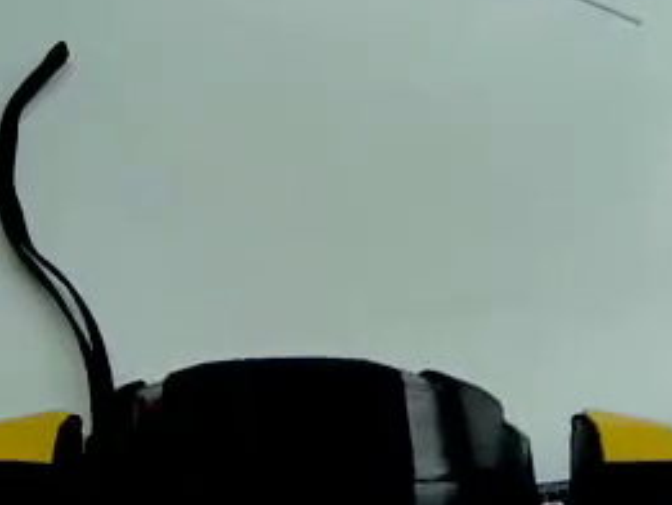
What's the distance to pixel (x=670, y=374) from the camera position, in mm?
201 millimetres
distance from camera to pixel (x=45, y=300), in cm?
15.2 centimetres
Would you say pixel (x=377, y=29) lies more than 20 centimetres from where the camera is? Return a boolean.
true
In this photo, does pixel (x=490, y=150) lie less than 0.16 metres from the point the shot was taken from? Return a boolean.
false
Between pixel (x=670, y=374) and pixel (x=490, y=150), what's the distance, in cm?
13.6 centimetres
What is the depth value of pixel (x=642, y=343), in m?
0.207 metres
